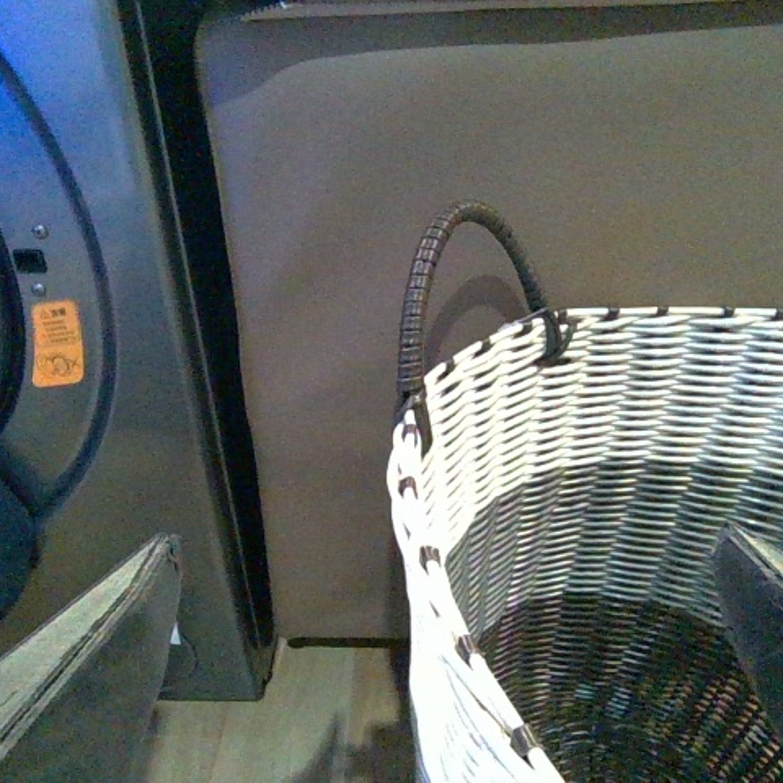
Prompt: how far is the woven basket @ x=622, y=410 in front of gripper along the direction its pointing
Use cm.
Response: 30.7

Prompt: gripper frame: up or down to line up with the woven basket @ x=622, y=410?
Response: down

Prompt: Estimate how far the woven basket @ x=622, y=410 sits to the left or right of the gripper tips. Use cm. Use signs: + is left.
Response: -15.9

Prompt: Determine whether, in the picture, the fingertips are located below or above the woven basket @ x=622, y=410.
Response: below

